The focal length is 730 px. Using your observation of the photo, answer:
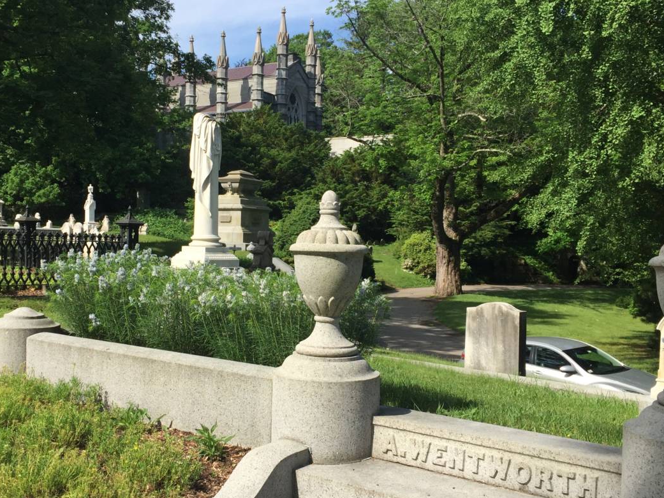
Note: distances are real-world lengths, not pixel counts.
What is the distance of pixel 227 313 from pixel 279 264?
15.3 metres

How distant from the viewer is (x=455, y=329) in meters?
19.3

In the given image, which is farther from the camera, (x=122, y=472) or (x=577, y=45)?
(x=577, y=45)

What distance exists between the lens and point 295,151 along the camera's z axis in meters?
53.0

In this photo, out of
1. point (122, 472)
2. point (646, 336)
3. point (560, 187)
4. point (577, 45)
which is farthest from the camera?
point (646, 336)

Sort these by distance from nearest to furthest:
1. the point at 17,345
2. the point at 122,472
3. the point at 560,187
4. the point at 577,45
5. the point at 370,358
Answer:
the point at 122,472 < the point at 17,345 < the point at 370,358 < the point at 577,45 < the point at 560,187

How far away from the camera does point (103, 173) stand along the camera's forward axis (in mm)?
43138

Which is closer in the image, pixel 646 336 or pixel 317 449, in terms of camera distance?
pixel 317 449

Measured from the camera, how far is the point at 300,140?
54.9 metres

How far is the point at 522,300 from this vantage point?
26896 millimetres

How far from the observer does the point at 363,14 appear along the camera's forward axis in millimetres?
25093

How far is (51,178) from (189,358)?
42869 millimetres

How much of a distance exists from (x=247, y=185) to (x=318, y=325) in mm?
19659

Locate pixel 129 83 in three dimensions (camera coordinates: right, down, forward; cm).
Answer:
(-521, -427, 1852)

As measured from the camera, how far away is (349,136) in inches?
1116

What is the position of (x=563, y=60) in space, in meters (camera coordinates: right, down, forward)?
(3.81, -3.12, 12.28)

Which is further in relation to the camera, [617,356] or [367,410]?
[617,356]

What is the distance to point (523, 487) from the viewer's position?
422 centimetres

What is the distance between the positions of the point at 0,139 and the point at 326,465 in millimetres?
16484

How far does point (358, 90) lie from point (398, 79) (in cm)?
234

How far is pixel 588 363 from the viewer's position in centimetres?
1141

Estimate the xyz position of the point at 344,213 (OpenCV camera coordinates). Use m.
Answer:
(0.73, -2.06, 42.87)

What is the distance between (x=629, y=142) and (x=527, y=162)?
8.22 metres
